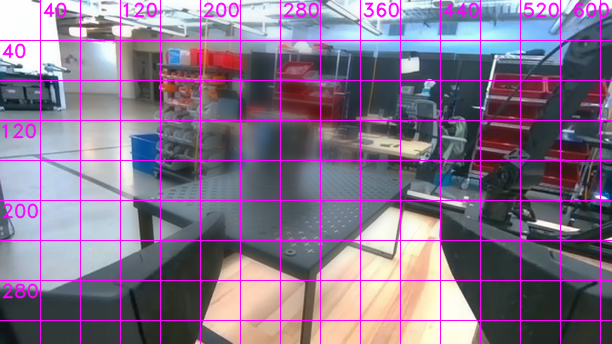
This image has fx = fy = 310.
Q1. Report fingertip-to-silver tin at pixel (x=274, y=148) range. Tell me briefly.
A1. 28.7 centimeters away.

